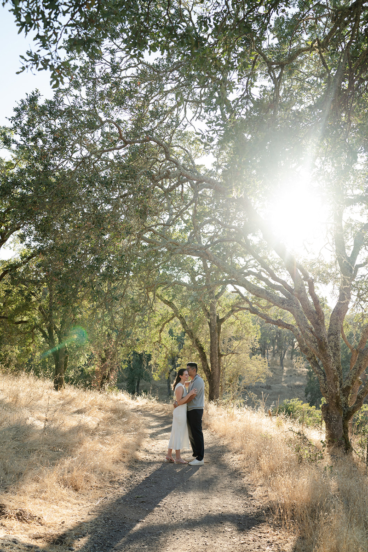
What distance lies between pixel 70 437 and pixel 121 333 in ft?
7.21

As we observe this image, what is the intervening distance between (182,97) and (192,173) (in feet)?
5.81

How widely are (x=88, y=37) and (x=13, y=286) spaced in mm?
8070

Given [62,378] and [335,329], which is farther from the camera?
[62,378]

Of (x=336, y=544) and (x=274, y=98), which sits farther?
(x=274, y=98)

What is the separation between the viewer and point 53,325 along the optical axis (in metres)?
18.8

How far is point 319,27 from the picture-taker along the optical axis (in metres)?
6.42

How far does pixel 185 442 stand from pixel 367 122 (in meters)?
7.29

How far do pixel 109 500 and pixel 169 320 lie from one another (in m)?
14.9

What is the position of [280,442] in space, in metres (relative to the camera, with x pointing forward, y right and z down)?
(6.66, 1.95, 3.37)

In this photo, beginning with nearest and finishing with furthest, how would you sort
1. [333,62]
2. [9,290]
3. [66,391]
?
[333,62]
[9,290]
[66,391]

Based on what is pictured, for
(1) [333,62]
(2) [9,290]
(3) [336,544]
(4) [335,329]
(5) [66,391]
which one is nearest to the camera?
(3) [336,544]

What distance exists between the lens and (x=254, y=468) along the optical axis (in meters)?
5.92

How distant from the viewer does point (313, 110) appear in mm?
5793

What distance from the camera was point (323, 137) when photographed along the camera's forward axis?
5.66m

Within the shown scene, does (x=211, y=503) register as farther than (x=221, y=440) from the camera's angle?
No

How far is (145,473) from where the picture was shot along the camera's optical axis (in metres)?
6.08

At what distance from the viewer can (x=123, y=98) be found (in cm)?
734

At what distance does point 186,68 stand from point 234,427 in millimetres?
8480

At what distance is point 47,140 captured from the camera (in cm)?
705

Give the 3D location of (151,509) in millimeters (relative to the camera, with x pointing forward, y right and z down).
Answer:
(4422, -436, 3148)

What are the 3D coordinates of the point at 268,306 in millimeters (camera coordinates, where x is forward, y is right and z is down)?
(10734, 2758, 984)

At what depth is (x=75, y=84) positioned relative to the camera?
7184 millimetres
